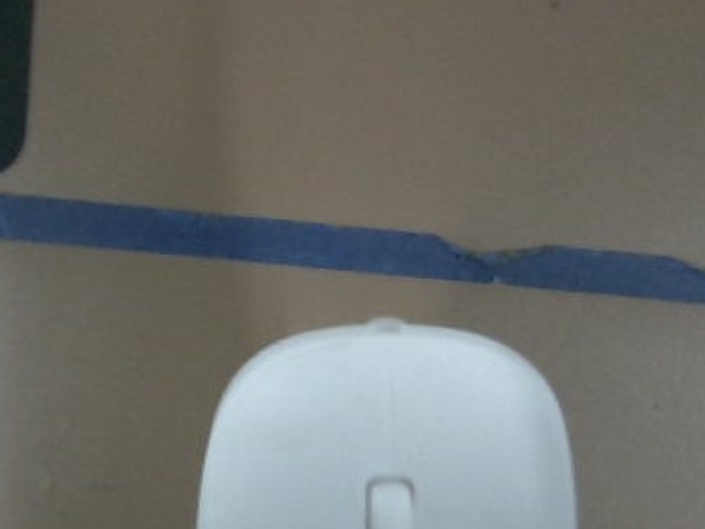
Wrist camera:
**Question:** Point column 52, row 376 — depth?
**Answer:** 20.0 cm

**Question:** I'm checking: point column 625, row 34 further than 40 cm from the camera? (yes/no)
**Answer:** no

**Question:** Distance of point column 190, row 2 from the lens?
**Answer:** 18.9 cm

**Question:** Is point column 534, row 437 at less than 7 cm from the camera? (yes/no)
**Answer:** no

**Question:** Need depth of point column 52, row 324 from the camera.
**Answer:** 19.8 cm

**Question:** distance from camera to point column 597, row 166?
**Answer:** 20.2 cm

